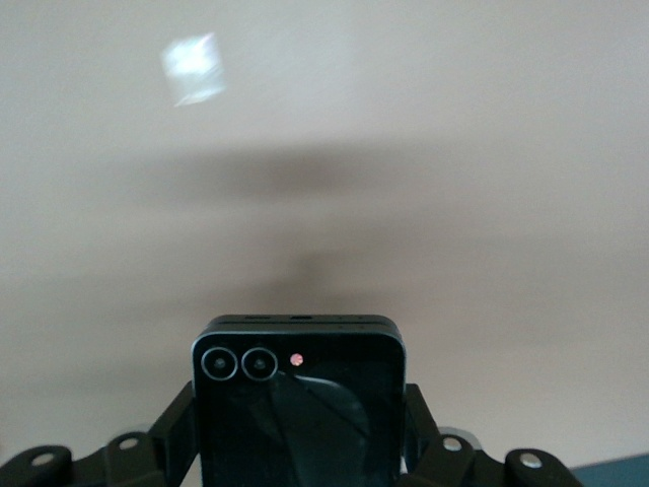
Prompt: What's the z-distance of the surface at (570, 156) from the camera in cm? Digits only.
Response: 24.9

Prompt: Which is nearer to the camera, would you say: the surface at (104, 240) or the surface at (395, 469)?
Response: surface at (395, 469)

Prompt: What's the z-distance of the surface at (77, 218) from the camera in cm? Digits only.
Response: 24.1

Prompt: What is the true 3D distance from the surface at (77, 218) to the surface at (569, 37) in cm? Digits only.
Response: 31.2

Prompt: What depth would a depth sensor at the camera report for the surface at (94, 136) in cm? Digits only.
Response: 22.5

